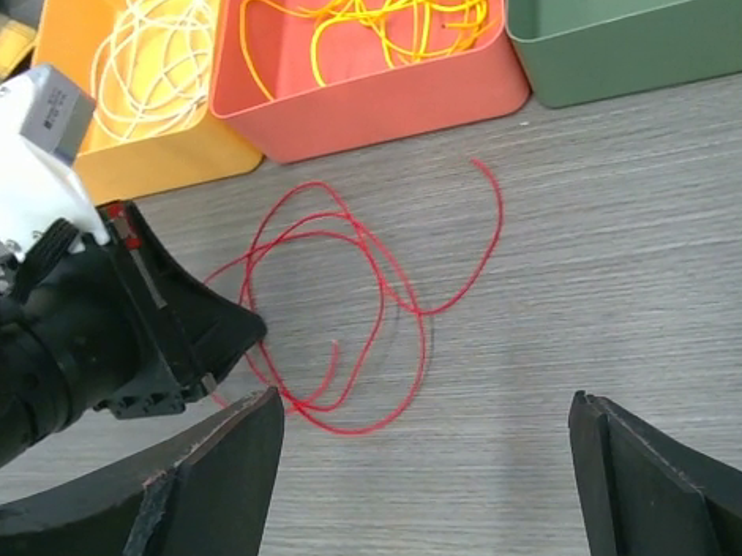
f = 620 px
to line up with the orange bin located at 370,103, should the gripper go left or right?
left
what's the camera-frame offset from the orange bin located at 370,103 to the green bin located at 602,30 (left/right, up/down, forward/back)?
114 millimeters to the right / 10 millimeters up / 63 millimeters back
